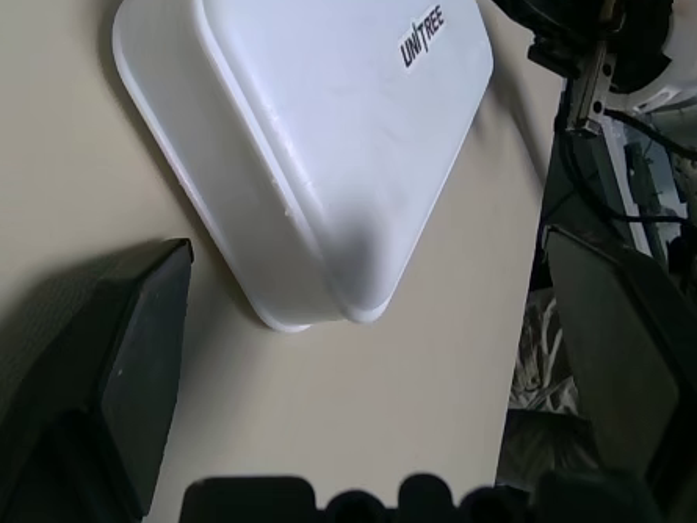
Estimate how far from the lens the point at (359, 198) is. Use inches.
5.5
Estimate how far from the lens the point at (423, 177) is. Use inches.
7.0
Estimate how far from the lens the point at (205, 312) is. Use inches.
5.3
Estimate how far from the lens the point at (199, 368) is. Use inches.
5.1
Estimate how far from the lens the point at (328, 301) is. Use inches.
5.2
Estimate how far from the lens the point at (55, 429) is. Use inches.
2.9
